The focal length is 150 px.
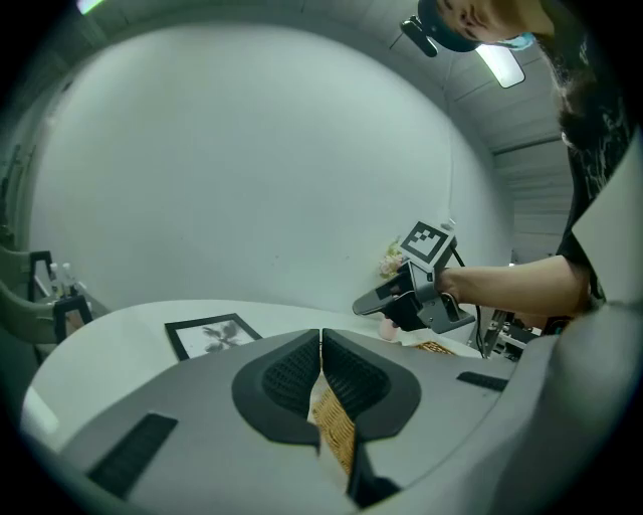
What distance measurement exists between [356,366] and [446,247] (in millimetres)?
188

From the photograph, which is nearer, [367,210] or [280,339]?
[280,339]

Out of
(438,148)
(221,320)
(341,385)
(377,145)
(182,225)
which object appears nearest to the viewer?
(341,385)

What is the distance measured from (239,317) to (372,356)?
1.137 ft

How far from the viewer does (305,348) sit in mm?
86

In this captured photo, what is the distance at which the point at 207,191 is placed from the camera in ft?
1.35

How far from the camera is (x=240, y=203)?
44.9 centimetres

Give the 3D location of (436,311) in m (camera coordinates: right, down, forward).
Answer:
(0.156, 0.074, 0.173)

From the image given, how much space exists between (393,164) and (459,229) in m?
0.66

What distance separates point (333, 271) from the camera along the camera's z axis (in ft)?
1.85

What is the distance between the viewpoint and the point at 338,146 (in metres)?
0.51

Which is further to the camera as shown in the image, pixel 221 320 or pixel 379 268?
pixel 379 268

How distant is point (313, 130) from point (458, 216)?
993 mm

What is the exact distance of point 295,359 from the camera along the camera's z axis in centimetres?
7.5

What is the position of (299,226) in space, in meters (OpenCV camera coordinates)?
(-0.077, -0.104, 0.511)

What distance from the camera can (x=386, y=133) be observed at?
1.863 feet

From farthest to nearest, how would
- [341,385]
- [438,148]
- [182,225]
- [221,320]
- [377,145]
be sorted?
[438,148], [377,145], [182,225], [221,320], [341,385]

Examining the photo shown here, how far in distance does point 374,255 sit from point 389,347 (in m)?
0.56

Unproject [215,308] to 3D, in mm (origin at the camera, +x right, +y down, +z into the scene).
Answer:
(-272, 130, 330)

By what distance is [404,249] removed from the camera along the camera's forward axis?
0.21 meters

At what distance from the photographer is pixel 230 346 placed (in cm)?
22.3

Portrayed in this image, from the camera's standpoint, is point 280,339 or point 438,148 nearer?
point 280,339

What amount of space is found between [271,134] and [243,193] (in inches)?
9.66
